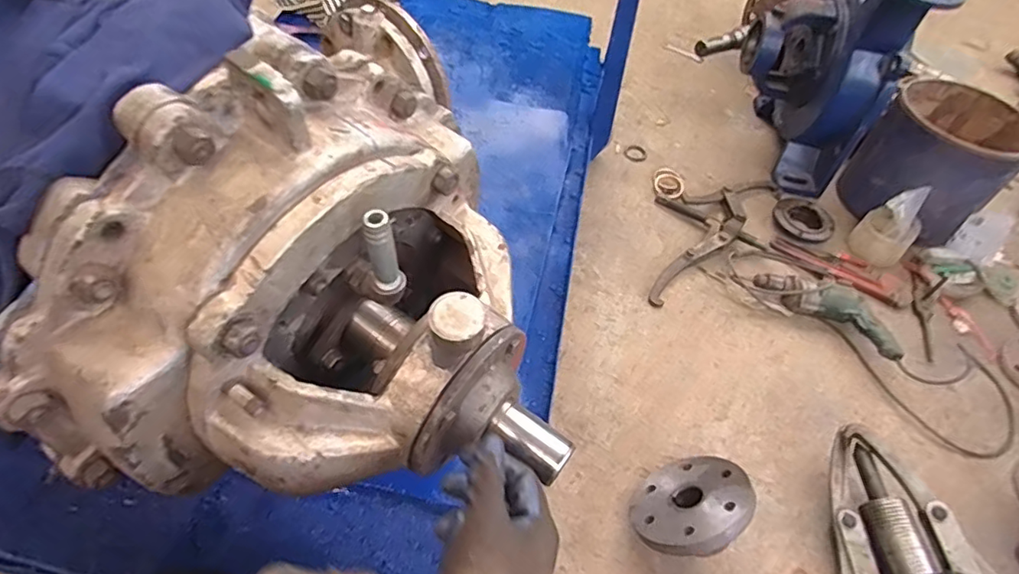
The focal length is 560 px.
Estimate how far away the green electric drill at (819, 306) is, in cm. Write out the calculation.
Edge pixels: (752, 278), (904, 354)
True size ≈ 36.1 cm
Apparent size = √((904 − 752)² + (354 − 278)²) = 170 px
Distance from the camera = focal length × true size ÷ apparent size = 560 × 36.1 ÷ 170 = 118.9 cm
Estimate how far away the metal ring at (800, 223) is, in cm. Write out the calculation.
Edge pixels: (774, 205), (832, 235)
True size ≈ 15.9 cm
Apparent size = √((832 − 774)² + (235 − 205)²) = 65 px
Distance from the camera = focal length × true size ÷ apparent size = 560 × 15.9 ÷ 65 = 137.0 cm
